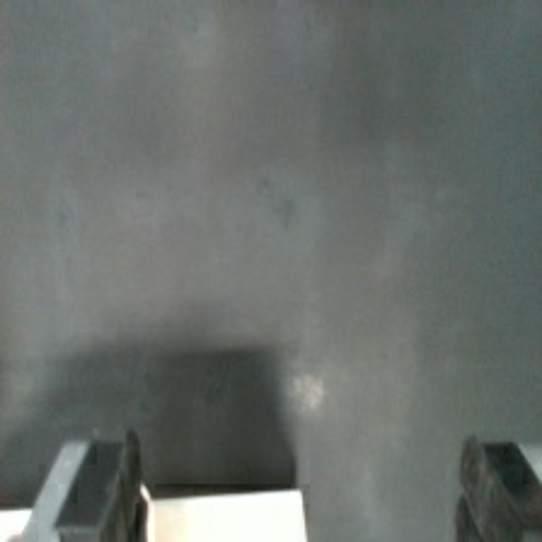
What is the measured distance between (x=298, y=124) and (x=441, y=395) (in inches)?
3.04

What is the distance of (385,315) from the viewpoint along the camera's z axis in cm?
13.1

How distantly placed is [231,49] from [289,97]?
18 millimetres

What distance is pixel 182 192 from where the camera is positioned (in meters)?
0.117

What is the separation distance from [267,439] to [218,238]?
46mm

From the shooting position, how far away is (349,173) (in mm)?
119

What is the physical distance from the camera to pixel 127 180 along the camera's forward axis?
11.4cm

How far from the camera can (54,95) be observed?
108 millimetres

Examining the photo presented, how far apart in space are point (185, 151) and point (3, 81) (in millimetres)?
50

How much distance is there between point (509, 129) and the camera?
0.396 ft

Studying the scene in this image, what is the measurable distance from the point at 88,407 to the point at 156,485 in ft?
0.092

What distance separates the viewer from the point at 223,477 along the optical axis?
0.456ft

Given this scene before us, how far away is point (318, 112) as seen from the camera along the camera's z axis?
115 millimetres

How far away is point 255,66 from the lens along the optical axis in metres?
0.111

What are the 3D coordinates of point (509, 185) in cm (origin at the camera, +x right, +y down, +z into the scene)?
(7.6, -1.5, 12.4)

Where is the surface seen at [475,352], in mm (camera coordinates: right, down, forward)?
(71, 17, 136)

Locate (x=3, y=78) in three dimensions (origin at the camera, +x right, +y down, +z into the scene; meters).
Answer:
(-0.075, -0.029, 0.106)

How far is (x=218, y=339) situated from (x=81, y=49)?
6.3 cm
